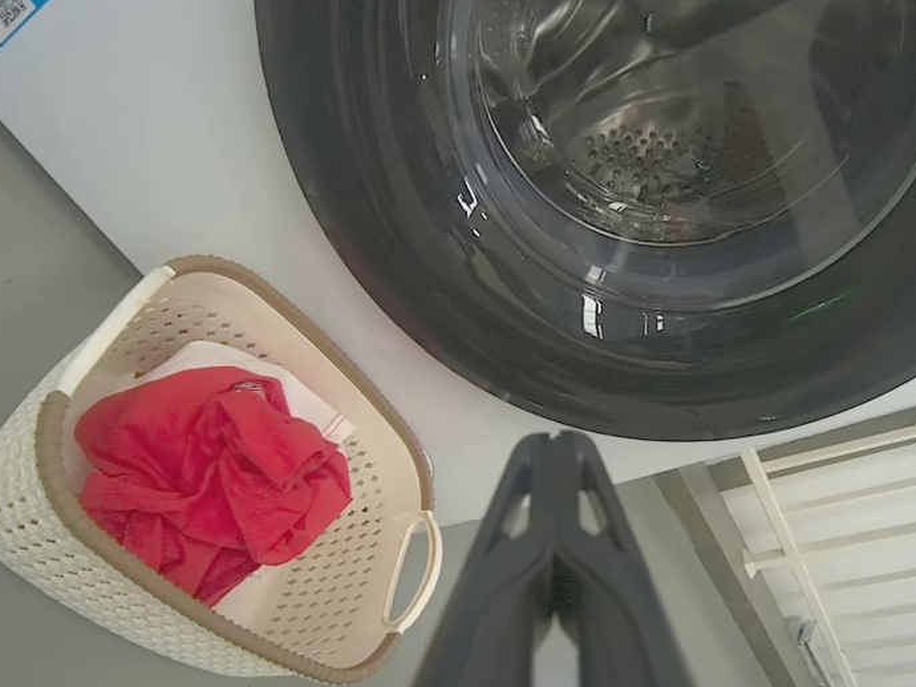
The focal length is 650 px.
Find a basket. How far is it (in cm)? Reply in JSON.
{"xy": [308, 623], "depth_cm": 51.7}
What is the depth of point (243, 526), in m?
0.413
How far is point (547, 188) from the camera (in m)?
0.454
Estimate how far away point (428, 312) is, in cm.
45.4
